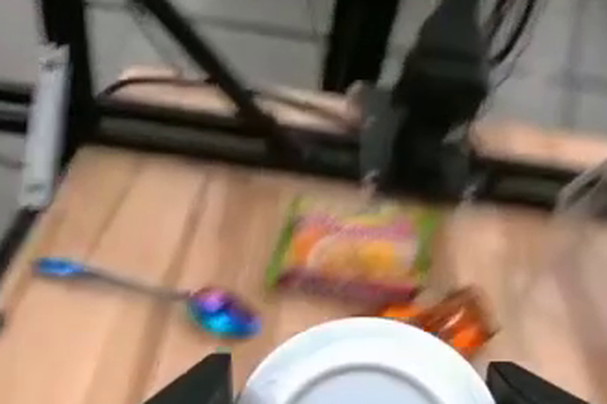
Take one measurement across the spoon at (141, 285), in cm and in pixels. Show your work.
Actual size ≈ 18.6 cm
Edge pixels: (58, 257), (258, 325)
Apparent size = √((258 - 58)² + (325 - 257)²) = 211 px
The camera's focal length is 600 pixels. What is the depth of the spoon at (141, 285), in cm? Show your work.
Depth = focal length × actual size / apparent size = 600 × 18.6 / 211 = 52.9 cm
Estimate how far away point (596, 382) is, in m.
0.508
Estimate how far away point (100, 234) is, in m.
0.550
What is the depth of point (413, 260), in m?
0.530
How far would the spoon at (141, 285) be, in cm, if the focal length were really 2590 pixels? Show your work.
Depth = focal length × actual size / apparent size = 2590 × 18.6 / 211 = 228.3 cm
